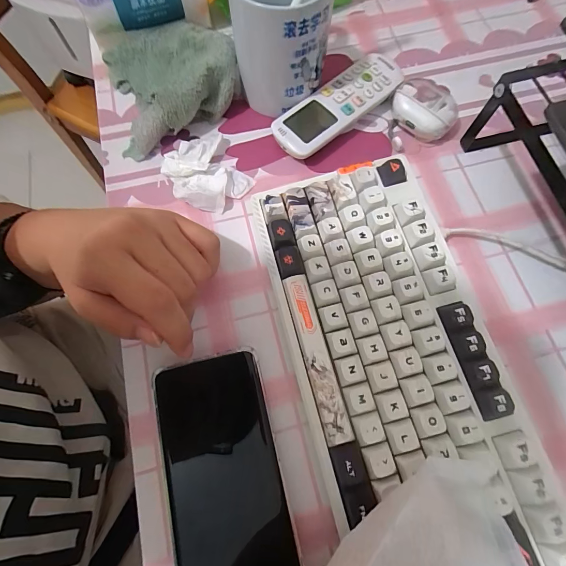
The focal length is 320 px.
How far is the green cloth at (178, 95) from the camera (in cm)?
29.8
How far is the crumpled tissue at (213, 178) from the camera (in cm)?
28.4
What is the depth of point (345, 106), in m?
0.288
